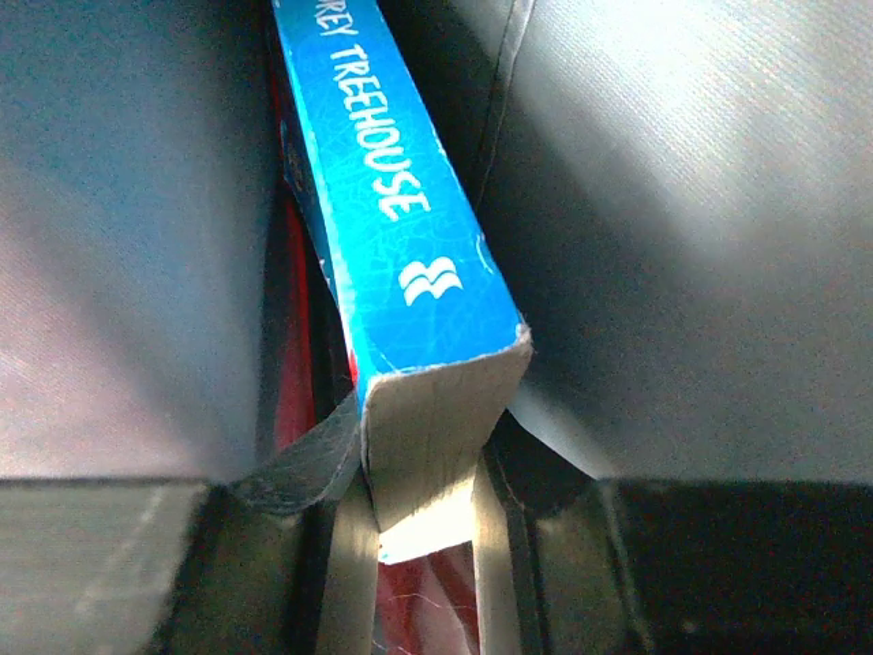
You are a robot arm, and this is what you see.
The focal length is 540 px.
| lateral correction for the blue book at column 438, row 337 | 0.1 in right |
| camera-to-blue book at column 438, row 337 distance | 3.3 in |
